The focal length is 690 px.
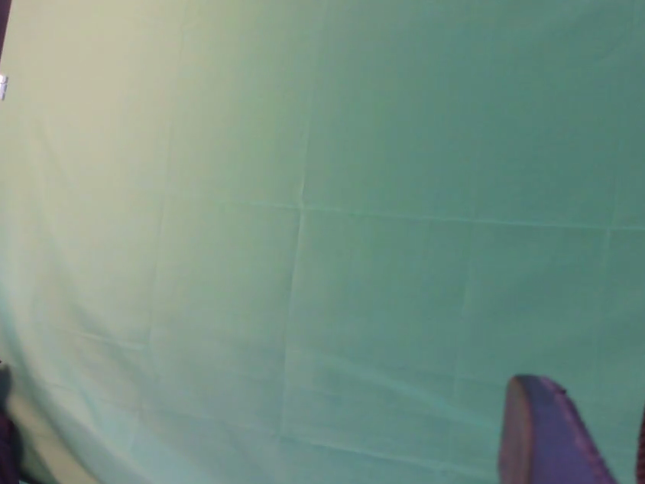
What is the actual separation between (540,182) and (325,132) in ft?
0.728

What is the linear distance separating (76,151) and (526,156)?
53.3 centimetres

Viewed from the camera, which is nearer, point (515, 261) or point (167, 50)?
point (515, 261)

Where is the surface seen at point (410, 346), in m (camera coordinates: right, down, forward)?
(0.086, 0.102, 0.674)

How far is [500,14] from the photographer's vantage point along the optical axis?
2.113 feet

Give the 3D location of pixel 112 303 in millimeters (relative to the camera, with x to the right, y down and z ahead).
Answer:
(-244, 72, 821)

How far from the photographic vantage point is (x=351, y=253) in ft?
2.295

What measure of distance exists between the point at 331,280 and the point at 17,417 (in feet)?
1.500

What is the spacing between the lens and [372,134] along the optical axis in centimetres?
69.2

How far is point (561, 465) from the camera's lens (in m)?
0.084

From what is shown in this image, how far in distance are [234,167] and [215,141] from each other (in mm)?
39

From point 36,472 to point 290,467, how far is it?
347 mm

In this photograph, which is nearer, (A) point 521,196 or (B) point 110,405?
(A) point 521,196

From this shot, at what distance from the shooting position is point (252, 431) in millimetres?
744

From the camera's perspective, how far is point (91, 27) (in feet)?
2.788

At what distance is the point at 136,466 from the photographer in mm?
798

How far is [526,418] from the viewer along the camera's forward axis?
9.4 cm

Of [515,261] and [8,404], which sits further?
[8,404]

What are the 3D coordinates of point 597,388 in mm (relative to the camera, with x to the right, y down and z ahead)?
(242, 130, 605)

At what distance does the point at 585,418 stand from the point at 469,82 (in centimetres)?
32.4

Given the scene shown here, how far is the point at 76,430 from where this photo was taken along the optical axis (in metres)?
0.834
